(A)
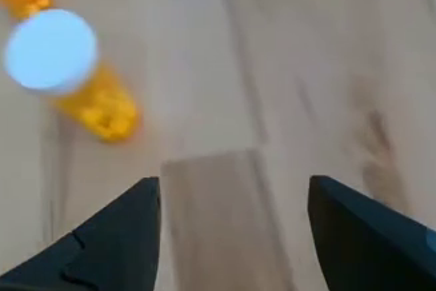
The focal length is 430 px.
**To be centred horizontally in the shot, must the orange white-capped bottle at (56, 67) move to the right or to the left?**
Right.

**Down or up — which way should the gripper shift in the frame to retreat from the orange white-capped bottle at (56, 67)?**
Down.

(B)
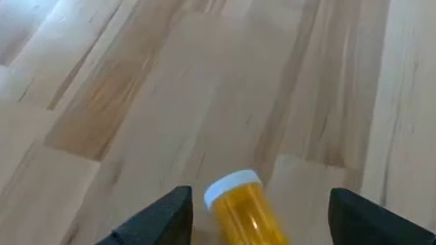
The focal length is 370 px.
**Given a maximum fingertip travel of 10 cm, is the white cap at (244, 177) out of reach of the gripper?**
No.

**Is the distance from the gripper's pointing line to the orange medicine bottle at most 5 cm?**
Yes.

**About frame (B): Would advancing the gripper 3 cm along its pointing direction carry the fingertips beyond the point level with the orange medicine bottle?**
No.

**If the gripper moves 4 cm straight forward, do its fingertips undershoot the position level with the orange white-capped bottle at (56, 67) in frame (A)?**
No.

